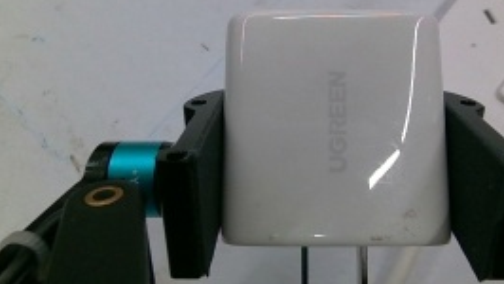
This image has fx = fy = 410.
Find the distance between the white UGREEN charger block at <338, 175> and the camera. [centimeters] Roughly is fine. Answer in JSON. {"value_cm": 9}
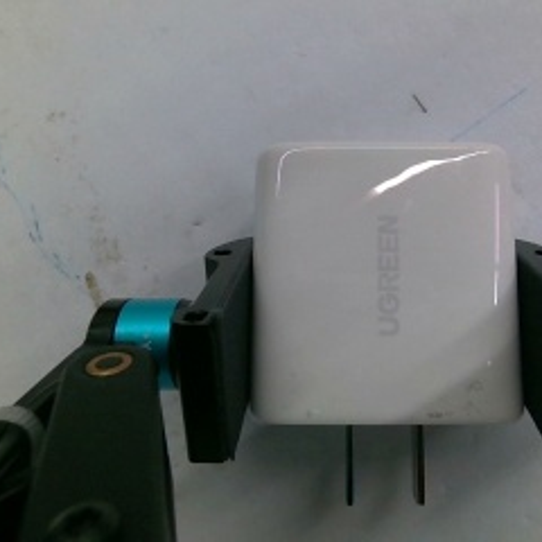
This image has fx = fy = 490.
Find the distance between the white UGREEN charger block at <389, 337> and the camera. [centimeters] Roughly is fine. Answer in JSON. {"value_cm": 8}
